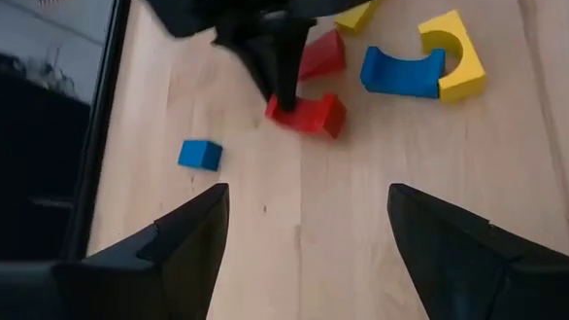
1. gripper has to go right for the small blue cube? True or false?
False
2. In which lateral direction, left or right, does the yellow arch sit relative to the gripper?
right
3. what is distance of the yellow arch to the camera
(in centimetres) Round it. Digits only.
25
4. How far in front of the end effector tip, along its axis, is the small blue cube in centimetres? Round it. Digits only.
21
